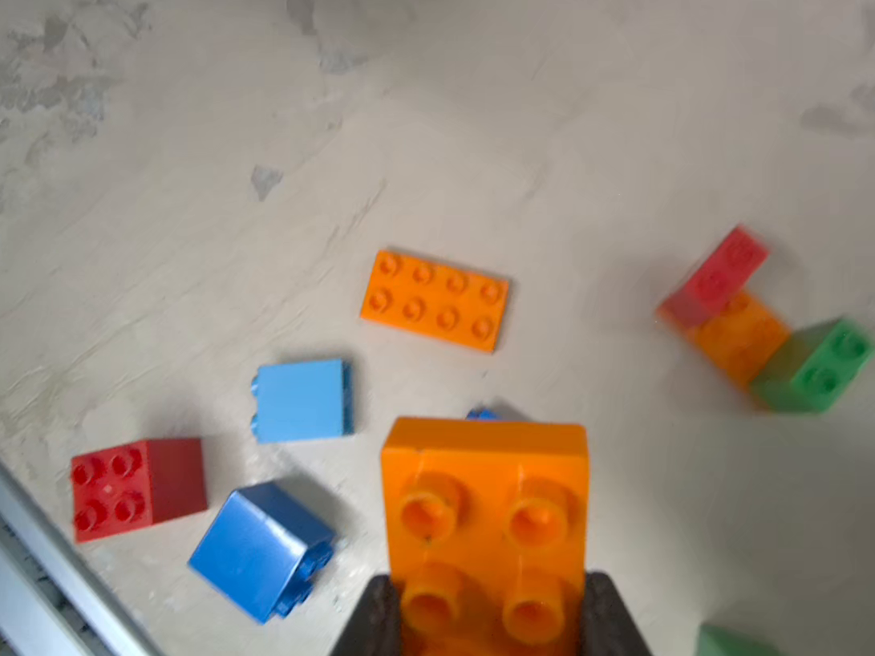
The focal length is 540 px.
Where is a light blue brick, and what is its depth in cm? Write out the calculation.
Location: (300, 393)
Endpoints: (256, 405), (351, 396)
Size in the image = √((351 - 256)² + (405 - 396)²) = 95 px
Physical size ≈ 4.2 cm
Distance from the camera = focal length × physical size / size in the image = 540 × 4.2 / 95 = 23.9 cm
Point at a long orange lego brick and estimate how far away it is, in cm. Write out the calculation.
Location: (434, 299)
Endpoints: (369, 282), (502, 318)
Size in the image = √((502 - 369)² + (318 - 282)²) = 138 px
Physical size ≈ 6.4 cm
Distance from the camera = focal length × physical size / size in the image = 540 × 6.4 / 138 = 25.0 cm
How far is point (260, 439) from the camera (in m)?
0.238
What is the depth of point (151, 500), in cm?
21.3
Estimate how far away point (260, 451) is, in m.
0.252
